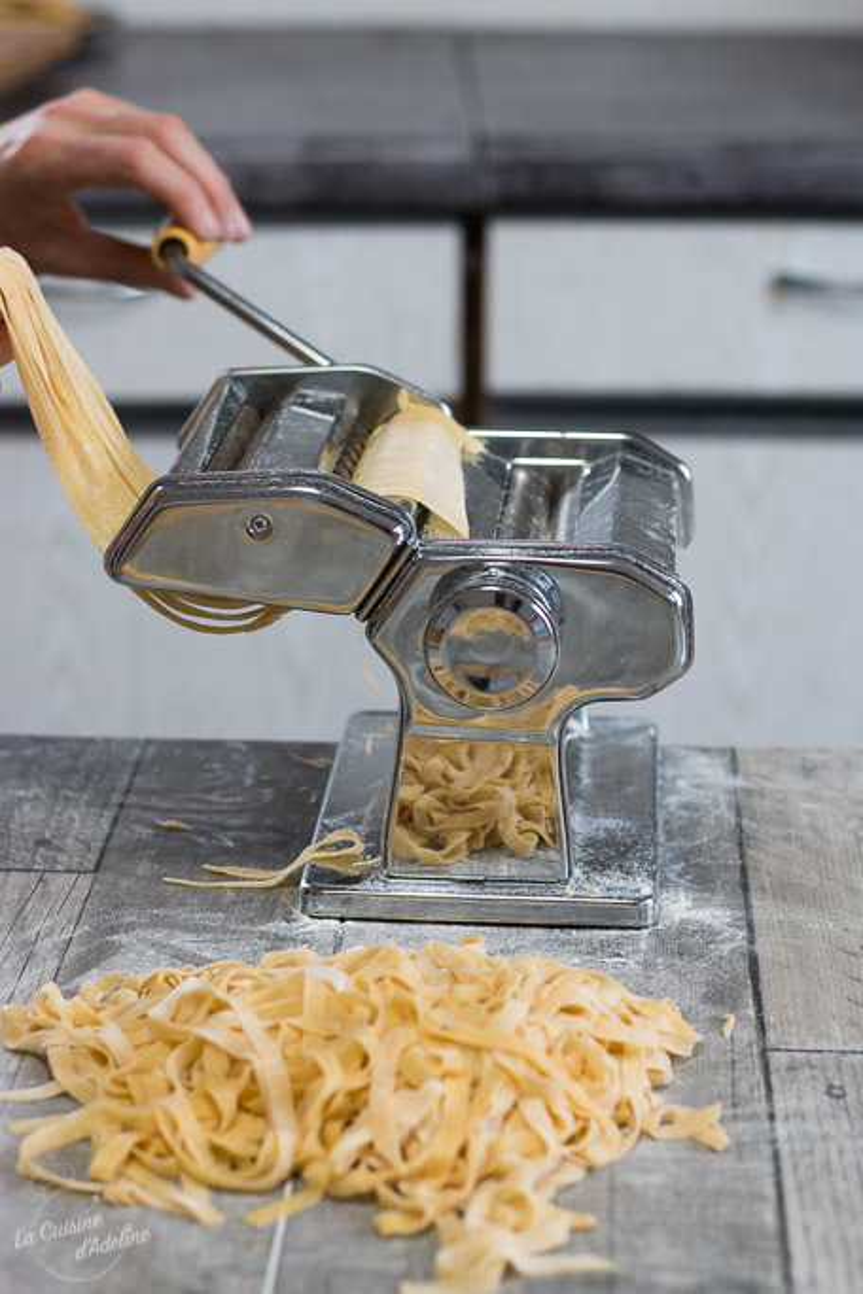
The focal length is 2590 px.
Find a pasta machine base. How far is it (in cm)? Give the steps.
Pixel: (515, 893)
Edge pixels: (307, 867), (655, 829)
Apparent span = √((655 − 307)² + (867 − 829)²) = 350 px
True span ≈ 12.4 cm
Distance = focal length × true span / apparent span = 2590 × 12.4 / 350 = 91.8 cm
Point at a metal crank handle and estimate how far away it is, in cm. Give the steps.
Pixel: (233, 301)
Edge pixels: (156, 243), (326, 367)
Apparent span = √((326 − 156)² + (367 − 243)²) = 210 px
True span ≈ 8.4 cm
Distance = focal length × true span / apparent span = 2590 × 8.4 / 210 = 103.6 cm
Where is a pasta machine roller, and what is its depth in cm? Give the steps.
Pixel: (447, 627)
Edge pixels: (220, 377), (657, 848)
Apparent span = √((657 − 220)² + (848 − 377)²) = 643 px
True span ≈ 21.7 cm
Distance = focal length × true span / apparent span = 2590 × 21.7 / 643 = 87.4 cm
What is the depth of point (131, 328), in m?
1.427
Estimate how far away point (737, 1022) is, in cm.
83.6
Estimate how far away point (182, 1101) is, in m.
0.782
